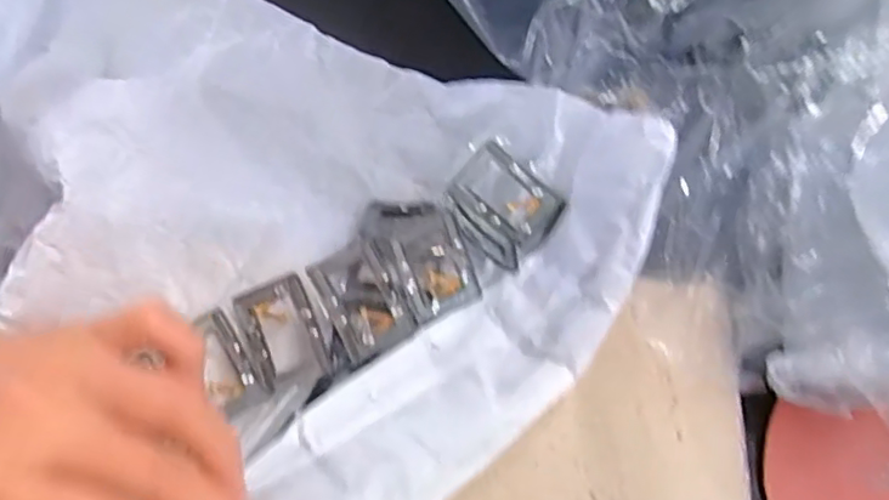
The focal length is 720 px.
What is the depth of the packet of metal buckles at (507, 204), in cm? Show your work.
Edge pixels: (458, 172), (542, 243)
Real span ≈ 4.8 cm
Span in pixels = sqrt((542 - 458)^2 + (243 - 172)^2) = 110 px
Distance from the camera = focal length * real span / span in pixels = 720 * 4.8 / 110 = 31.4 cm
